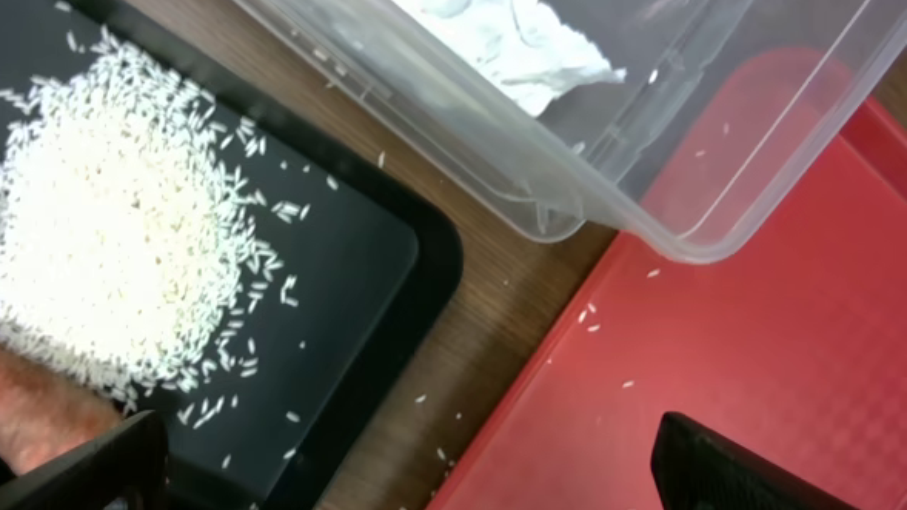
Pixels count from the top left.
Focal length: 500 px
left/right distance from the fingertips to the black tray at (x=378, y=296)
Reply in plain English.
Seen from the wrist camera, the black tray at (x=378, y=296) is offset from the fingertips by 1.7 cm to the left.

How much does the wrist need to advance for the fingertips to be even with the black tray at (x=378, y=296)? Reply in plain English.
The remaining forward travel before the fingers are even with the black tray at (x=378, y=296) is 13.4 cm.

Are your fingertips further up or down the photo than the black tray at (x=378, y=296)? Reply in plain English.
The fingertips are further down in the photo.

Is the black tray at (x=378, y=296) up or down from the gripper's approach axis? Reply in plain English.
For pointing at the black tray at (x=378, y=296), the required vertical shift in the gripper frame is down.

